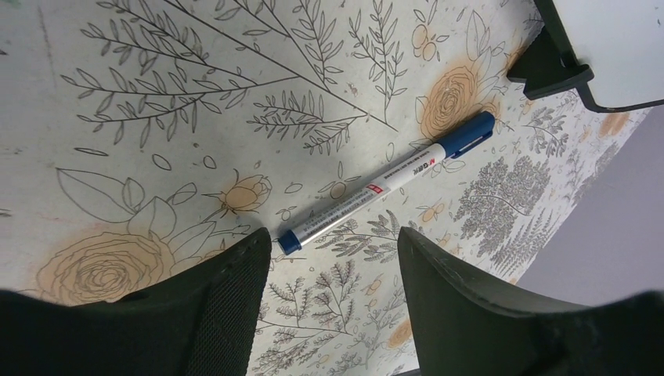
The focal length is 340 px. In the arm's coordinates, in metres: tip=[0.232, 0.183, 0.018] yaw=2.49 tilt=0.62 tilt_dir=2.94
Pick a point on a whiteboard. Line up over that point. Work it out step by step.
Whiteboard: at (614, 27)
Where the gripper would land: (313, 212)
Error right in the picture ≈ 0.128 m
Error up in the picture ≈ 0.074 m
Picture right, in the arm's axes = (cos(yaw), sin(yaw)) = (cos(2.49), sin(2.49)) = (-0.795, 0.606)
Picture up, in the arm's axes = (-sin(yaw), cos(yaw)) = (-0.606, -0.795)
Move = error right × picture right + error up × picture up = 0.128 × (-0.795, 0.606) + 0.074 × (-0.606, -0.795) = (-0.147, 0.019) m
New position = tip + move = (0.232, 0.183) + (-0.147, 0.019) = (0.085, 0.202) m
Distance to move = √((-0.147)² + 0.019²) = 0.148 m
Lined up before moving (within 0.02 m)? 0.148 ≥ 0.02, so no
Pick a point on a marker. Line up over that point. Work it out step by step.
Marker: at (474, 132)
Where the gripper would land: (313, 212)
Error right in the picture ≈ 0.103 m
Error up in the picture ≈ 0.016 m
Picture right, in the arm's axes = (cos(yaw), sin(yaw)) = (cos(2.49), sin(2.49)) = (-0.795, 0.606)
Picture up, in the arm's axes = (-sin(yaw), cos(yaw)) = (-0.606, -0.795)
Move = error right × picture right + error up × picture up = 0.103 × (-0.795, 0.606) + 0.016 × (-0.606, -0.795) = (-0.092, 0.050) m
New position = tip + move = (0.232, 0.183) + (-0.092, 0.050) = (0.140, 0.233) m
Distance to move = √((-0.092)² + 0.050²) = 0.105 m
Lined up before moving (within 0.02 m)? 0.105 ≥ 0.02, so no
